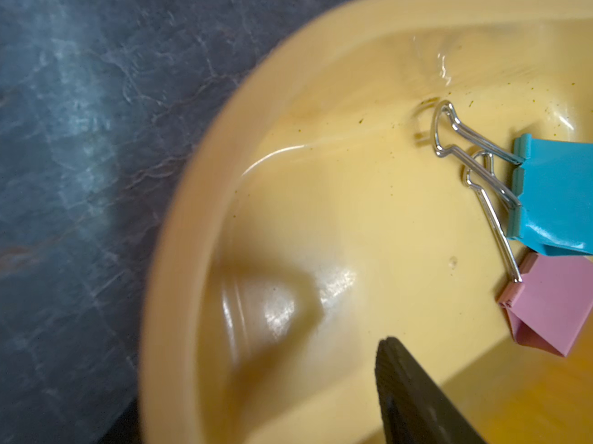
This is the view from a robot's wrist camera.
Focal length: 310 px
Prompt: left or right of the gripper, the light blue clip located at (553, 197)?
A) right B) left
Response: A

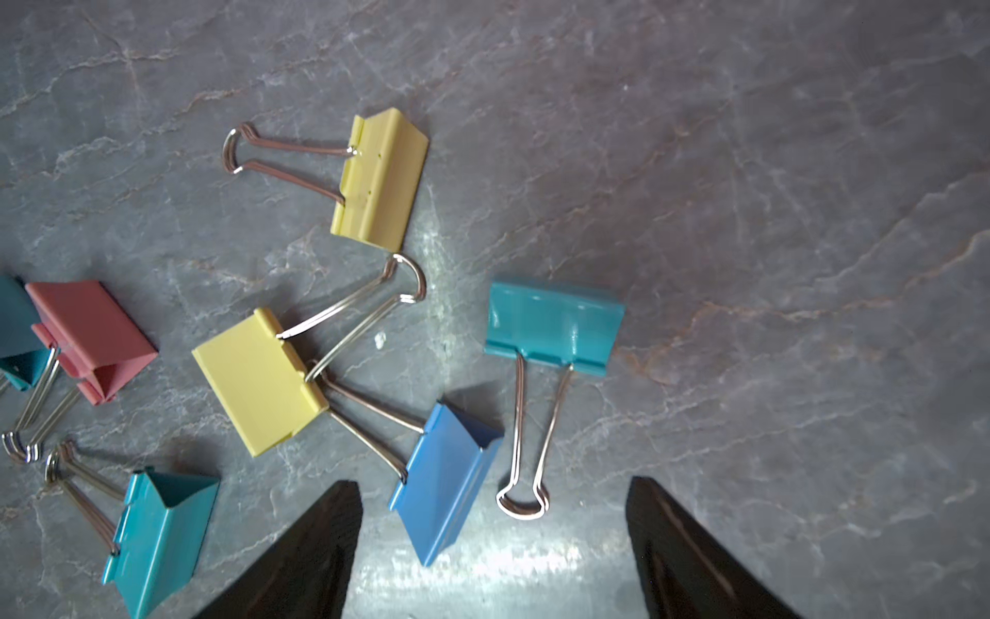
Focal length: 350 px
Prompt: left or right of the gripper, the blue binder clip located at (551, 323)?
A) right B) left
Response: A

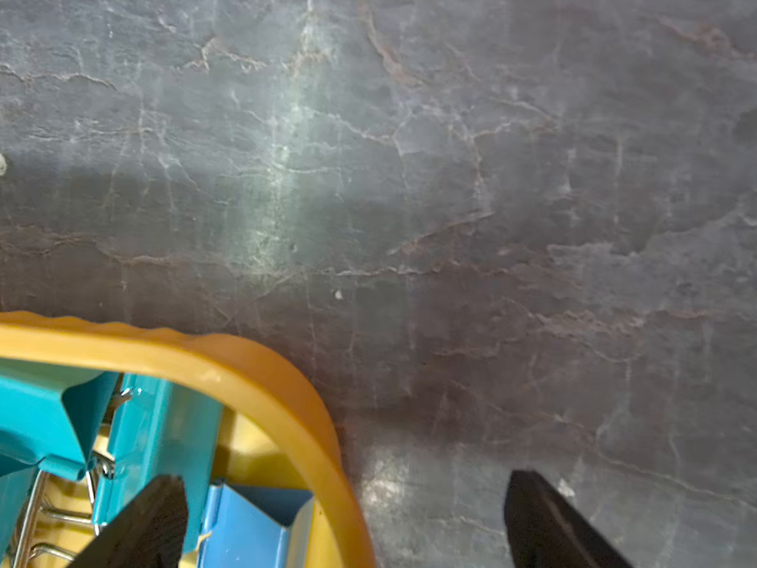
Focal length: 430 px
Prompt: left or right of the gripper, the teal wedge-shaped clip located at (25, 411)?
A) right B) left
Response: B

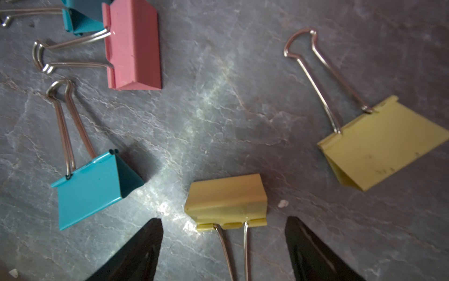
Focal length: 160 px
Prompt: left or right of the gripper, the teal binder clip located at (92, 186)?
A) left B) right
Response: A

